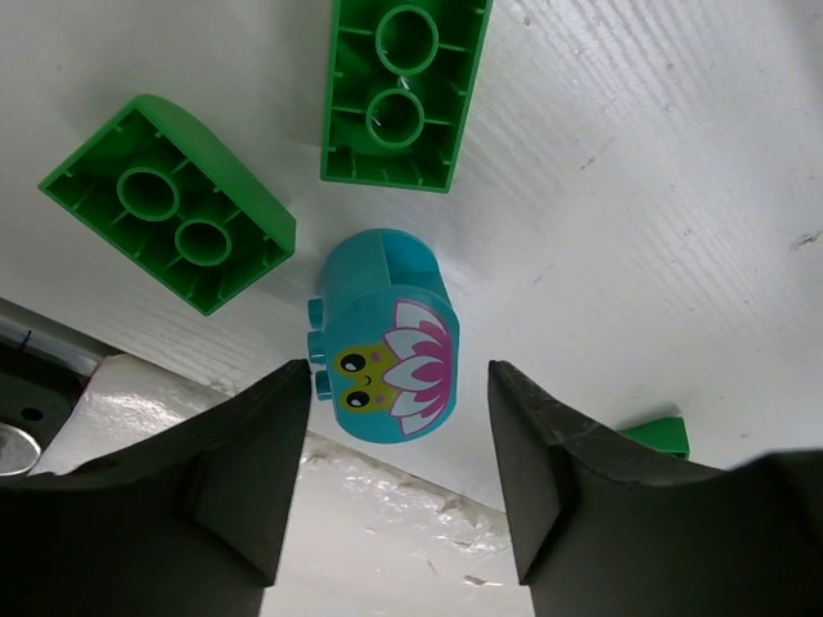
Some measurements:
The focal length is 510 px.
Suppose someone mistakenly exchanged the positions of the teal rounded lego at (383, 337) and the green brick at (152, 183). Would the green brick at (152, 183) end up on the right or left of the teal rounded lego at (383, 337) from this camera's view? right
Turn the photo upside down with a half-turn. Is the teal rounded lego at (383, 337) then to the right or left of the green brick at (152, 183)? left
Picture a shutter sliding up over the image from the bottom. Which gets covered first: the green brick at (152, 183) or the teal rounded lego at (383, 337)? the teal rounded lego
